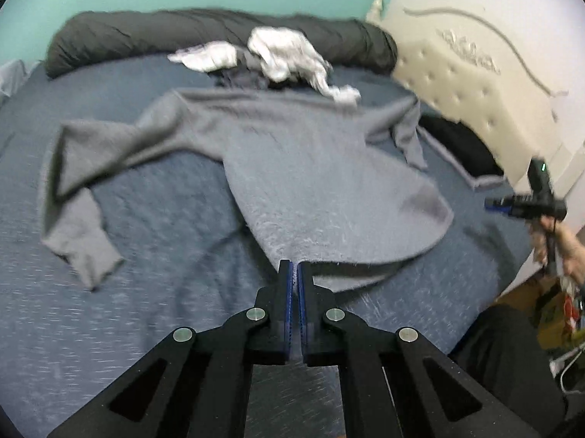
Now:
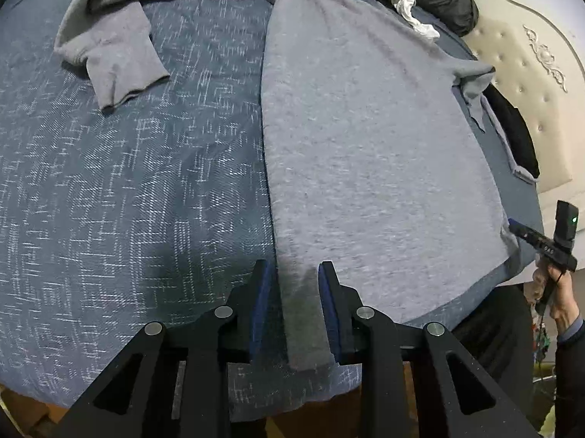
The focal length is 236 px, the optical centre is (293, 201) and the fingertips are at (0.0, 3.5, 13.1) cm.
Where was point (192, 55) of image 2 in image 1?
[135, 235]
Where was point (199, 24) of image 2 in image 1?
[133, 202]
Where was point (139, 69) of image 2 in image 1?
[104, 256]
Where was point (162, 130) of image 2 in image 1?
[129, 300]
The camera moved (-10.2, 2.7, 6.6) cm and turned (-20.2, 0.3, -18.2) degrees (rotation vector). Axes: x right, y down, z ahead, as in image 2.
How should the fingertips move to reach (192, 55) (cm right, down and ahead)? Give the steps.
Same point in image 1: (135, 235)
Lens distortion: too large to triangulate
Depth by eye ≈ 17.6 cm
Right of the camera ≈ -9.5 cm
Down from the camera ≈ -13.8 cm
Offset = (right, down, depth) - fingertips = (-9.5, -13.8, 17.6) - (0.0, 3.5, 13.1) = (-9.5, -17.3, 4.5) cm
Between the fingers? no
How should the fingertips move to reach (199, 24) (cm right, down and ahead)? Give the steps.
Same point in image 1: (133, 202)
Lens distortion: too large to triangulate
Depth by eye ≈ 18.7 cm
Right of the camera ≈ -10.3 cm
Down from the camera ≈ -19.3 cm
Offset = (right, down, depth) - fingertips = (-10.3, -19.3, 18.7) - (0.0, 3.5, 13.1) = (-10.3, -22.8, 5.6) cm
Between the fingers? no
